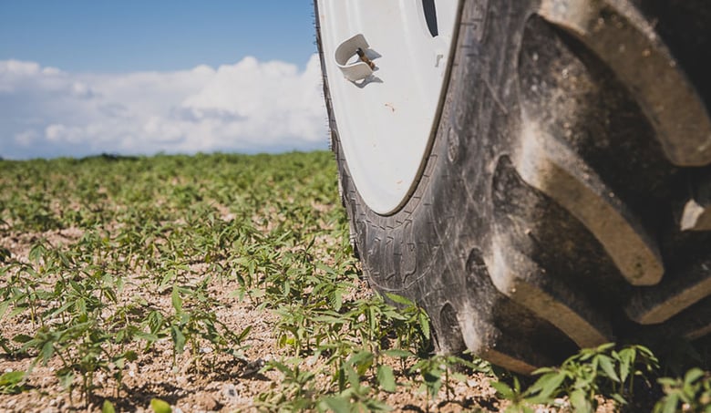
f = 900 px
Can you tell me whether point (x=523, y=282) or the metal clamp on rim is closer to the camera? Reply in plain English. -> Between point (x=523, y=282) and the metal clamp on rim, the one that comes first in depth is point (x=523, y=282).
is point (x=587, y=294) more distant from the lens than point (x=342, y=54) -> No.
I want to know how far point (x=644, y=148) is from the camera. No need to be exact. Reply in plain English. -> Seen from the camera, point (x=644, y=148) lies at a depth of 103 cm.
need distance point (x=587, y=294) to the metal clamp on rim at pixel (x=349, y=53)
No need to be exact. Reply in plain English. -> The straight-line distance between point (x=587, y=294) and the metal clamp on rim at pixel (x=349, y=53) is 74 cm.
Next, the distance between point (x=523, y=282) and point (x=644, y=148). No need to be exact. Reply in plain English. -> Measured point to point, point (x=523, y=282) and point (x=644, y=148) are 22 cm apart.
